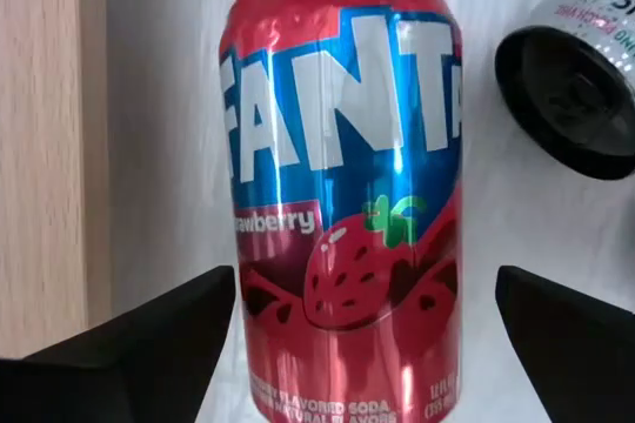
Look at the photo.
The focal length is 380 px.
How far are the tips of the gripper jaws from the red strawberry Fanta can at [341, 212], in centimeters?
3.7
